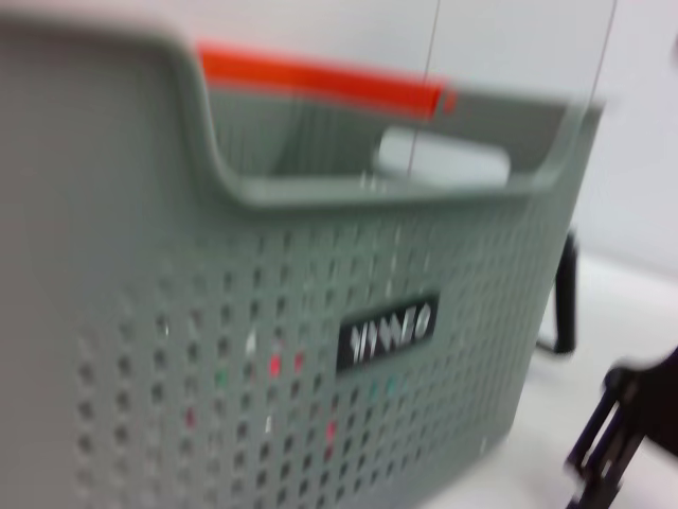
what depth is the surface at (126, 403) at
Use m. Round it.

About 0.18 m.

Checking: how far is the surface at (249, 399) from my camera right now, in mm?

About 211 mm.

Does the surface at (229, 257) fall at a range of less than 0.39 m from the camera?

Yes.

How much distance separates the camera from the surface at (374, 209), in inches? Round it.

About 9 in.

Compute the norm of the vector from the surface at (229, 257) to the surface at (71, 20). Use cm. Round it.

About 8 cm.

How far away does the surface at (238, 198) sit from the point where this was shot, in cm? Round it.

About 18 cm.

